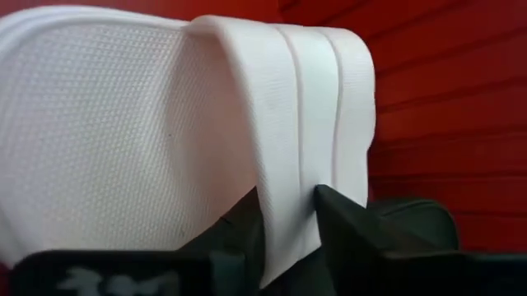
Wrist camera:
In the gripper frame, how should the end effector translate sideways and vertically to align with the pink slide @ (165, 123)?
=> left: 5.1 cm, up: 2.8 cm
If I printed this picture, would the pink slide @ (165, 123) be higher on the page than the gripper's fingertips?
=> yes
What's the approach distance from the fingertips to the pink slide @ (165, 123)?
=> 0.8 cm
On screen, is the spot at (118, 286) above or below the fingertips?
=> below
